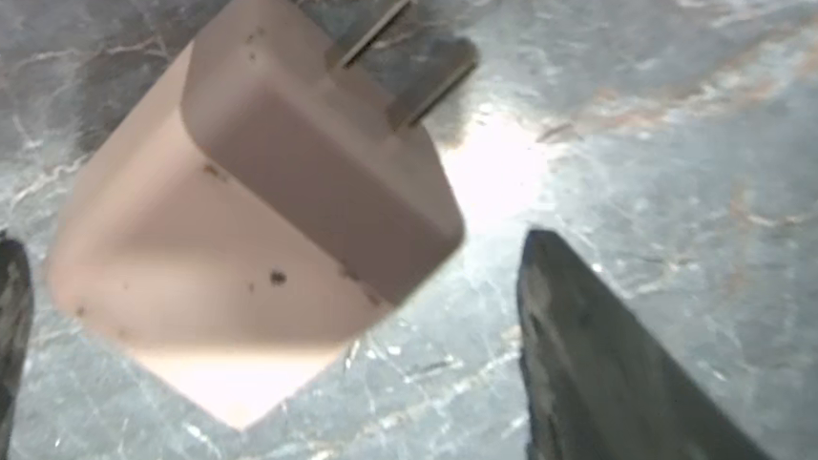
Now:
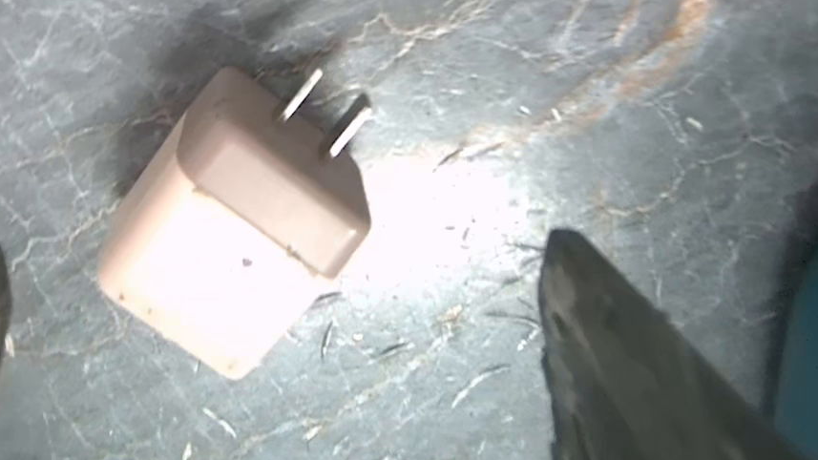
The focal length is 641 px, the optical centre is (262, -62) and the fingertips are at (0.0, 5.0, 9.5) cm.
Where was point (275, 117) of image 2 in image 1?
[330, 64]
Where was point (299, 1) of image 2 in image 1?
out of view
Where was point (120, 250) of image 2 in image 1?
[89, 225]
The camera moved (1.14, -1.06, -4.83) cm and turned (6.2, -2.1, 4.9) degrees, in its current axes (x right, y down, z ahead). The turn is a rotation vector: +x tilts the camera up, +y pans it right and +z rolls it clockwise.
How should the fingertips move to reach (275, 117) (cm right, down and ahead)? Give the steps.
In image 1: (330, 64)
Lens distortion: small
Without the rotation = (330, 64) rotated by (-6.2, 2.1, -4.9) degrees = (370, 131)
Shift in x = 370 − 275 = 95 px
Pixels from centre = 370 − 262 = 108 px
Depth = (focal length × move right − pixels from centre × move ahead) ÷ shift = (641 × 1.14 − 108 × (-4.83)) ÷ 95 = (730.74 − (-521.64)) ÷ 95 = 1252.38 ÷ 95 = 13.2 cm
Right of the camera ≈ 0.3 cm
Down from the camera ≈ 3.5 cm
From the fingertips = (right, down, depth) − fingertips = (0.3, 3.5, 13.2) − (0.0, 5.0, 9.5) = (0.3, -1.5, 3.7) cm
Between the fingers? no
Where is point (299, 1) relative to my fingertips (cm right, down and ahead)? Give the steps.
In image 1: out of view, so can't triangulate
Estimated depth ≈ 14.4 cm
Right of the camera = (x − centre x) × depth ÷ focal length = (299 − 262) × 14.4 ÷ 641 = 0.8 cm
Down from the camera = (y − centre y) × depth ÷ focal length = (1 − (-62)) × 14.4 ÷ 641 = 1.4 cm
From the fingertips = (right, down, depth) − fingertips = (0.8, 1.4, 14.4) − (0.0, 5.0, 9.5) = (0.8, -3.6, 4.9) cm
Between the fingers? no
